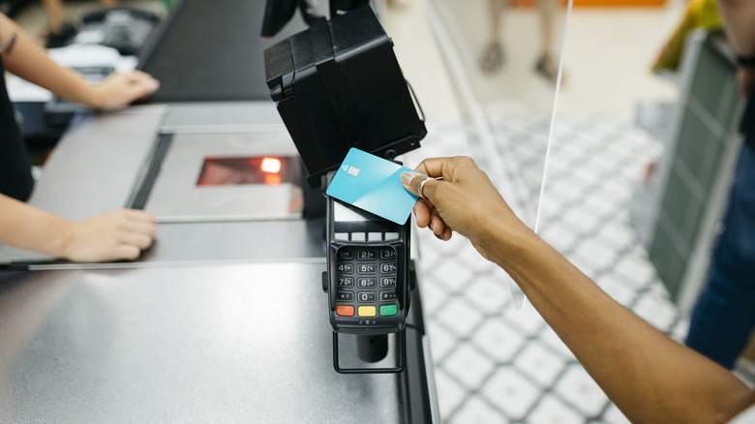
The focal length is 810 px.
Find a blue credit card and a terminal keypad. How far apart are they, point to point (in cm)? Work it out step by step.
Blue credit card: at (373, 186), depth ≈ 81.0 cm
Terminal keypad: at (366, 281), depth ≈ 79.2 cm
Offset in the image plane ≈ 9.3 cm
Depth offset = 81.0 - 79.2 = 1.8 cm
Straight-line distance = √(offset in the image plane² + depth offset²) = √(9.3² + 1.8²) = 9.5 cm
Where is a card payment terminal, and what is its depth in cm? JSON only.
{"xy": [367, 277], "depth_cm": 79.4}
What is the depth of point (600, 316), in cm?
76.5
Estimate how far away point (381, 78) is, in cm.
84.1
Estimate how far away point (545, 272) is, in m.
0.774
